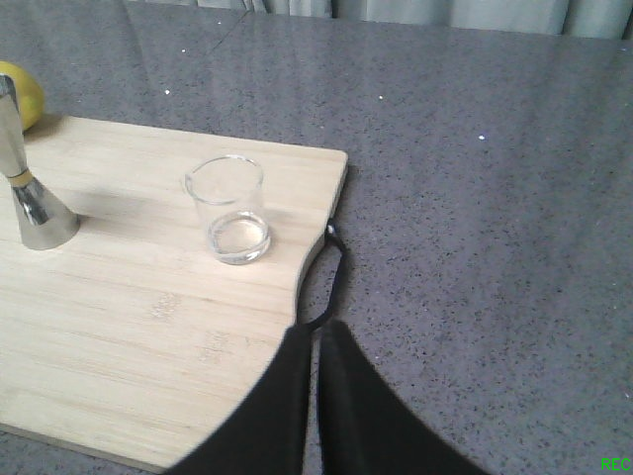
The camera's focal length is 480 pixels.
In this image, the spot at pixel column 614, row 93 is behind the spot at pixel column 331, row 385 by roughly 42.5cm.
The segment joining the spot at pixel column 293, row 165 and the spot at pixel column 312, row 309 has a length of 14.1cm.
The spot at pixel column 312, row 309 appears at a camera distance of 32.7cm.
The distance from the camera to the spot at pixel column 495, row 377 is 28.9cm.
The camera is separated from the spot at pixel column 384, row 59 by 58.2cm.
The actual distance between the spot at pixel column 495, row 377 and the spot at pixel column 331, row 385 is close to 23.3cm.
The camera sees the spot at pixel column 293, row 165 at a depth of 41.4cm.
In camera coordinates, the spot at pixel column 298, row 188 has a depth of 39.2cm.
